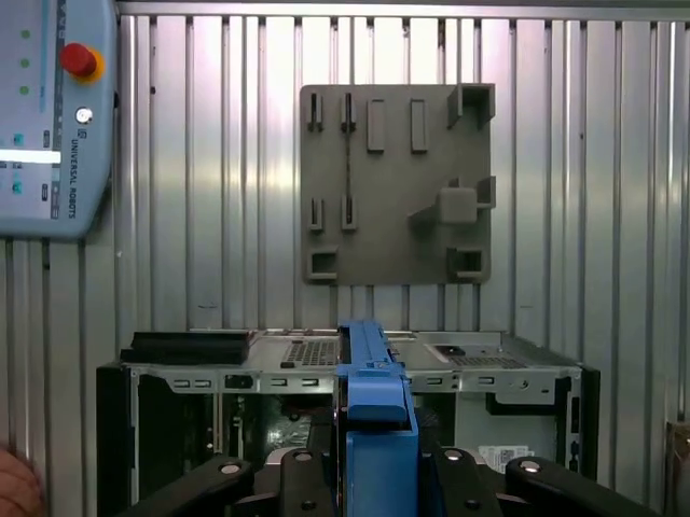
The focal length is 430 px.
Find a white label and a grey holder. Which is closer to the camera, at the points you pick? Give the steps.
White label: at (497, 457), depth ≈ 32.0 cm
Grey holder: at (399, 185), depth ≈ 46.7 cm
Depths: 32.0 < 46.7
Closer to the camera: white label
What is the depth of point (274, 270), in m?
0.475
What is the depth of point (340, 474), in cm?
12.9
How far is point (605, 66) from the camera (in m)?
0.478
